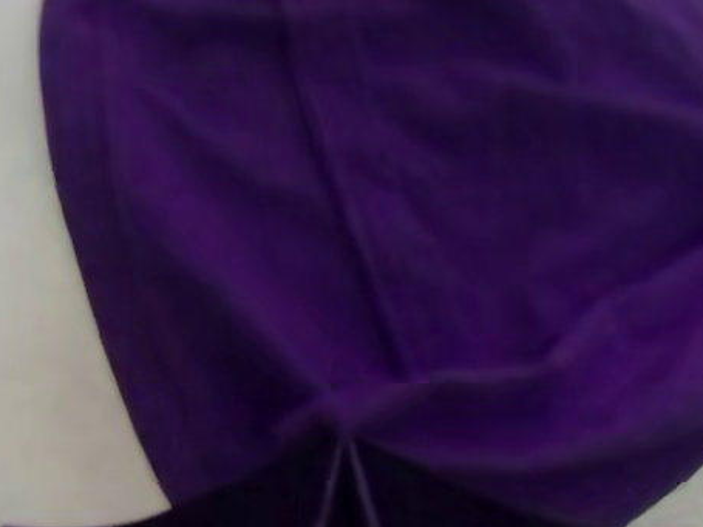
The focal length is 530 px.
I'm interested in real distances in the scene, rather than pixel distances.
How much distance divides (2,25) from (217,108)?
7.9 centimetres

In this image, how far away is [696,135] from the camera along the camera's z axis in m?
0.189

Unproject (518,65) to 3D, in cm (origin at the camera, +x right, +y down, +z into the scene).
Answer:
(5.9, -7.2, 17.6)

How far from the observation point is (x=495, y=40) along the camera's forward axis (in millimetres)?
174

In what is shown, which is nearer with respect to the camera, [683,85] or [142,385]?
[142,385]

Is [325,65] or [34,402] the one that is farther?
[325,65]

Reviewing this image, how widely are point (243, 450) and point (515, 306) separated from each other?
0.326ft

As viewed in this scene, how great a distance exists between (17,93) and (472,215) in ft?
0.490

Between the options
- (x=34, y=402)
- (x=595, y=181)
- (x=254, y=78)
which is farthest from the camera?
(x=595, y=181)

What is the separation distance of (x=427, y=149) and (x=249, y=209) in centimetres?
6.1

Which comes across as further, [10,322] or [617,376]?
[617,376]

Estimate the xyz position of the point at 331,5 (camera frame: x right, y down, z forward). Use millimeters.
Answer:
(-6, -84, 159)

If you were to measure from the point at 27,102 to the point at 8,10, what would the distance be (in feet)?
0.122

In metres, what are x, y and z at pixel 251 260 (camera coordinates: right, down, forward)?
(-0.029, -0.001, 0.152)

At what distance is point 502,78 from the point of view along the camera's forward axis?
0.572ft

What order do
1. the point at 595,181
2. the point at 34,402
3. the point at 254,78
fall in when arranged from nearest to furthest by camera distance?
the point at 34,402 < the point at 254,78 < the point at 595,181

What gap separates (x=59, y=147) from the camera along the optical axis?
0.435 feet

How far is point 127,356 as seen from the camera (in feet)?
0.442

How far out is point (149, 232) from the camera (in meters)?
0.138

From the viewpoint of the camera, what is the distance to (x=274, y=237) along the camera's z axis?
0.157 meters

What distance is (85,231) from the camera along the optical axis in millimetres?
134

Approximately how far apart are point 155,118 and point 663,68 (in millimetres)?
200

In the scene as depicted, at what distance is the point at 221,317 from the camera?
144 mm
